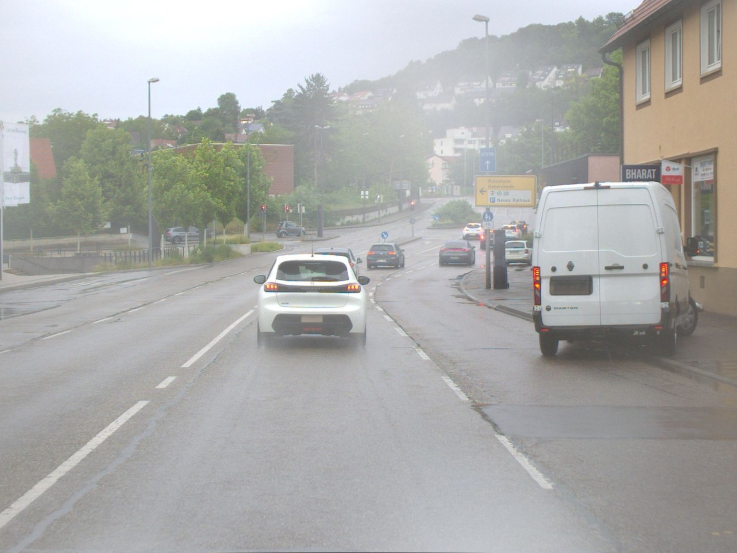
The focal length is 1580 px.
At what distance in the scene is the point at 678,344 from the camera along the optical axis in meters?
22.4

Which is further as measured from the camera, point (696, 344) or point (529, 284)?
point (696, 344)

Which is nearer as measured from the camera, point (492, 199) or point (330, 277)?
point (330, 277)

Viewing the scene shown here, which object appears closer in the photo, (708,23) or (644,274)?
(644,274)

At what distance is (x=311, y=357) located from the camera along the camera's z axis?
70.2ft

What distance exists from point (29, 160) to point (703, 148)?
5014cm

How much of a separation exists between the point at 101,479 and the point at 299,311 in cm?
1302

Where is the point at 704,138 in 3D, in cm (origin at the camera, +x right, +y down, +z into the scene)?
(742, -303, 3491)

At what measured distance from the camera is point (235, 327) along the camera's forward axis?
28.5 meters

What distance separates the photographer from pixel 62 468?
11.0m

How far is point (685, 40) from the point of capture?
37.4m

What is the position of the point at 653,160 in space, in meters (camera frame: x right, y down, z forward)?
(7.30, -2.95, 40.56)

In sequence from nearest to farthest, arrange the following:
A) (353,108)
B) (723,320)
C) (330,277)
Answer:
(330,277) → (723,320) → (353,108)

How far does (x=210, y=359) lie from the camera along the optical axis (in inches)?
833

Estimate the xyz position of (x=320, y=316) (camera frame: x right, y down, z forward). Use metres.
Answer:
(-0.71, 0.59, 23.37)

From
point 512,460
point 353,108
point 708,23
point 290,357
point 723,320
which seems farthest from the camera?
point 353,108

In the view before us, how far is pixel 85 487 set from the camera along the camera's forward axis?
9.96m

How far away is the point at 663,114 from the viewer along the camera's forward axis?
39.5 m

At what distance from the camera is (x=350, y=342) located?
76.5 ft

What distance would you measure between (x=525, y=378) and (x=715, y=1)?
58.2 ft

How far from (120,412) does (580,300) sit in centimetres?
943

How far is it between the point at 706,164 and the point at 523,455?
969 inches

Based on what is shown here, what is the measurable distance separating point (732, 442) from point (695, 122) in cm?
2403
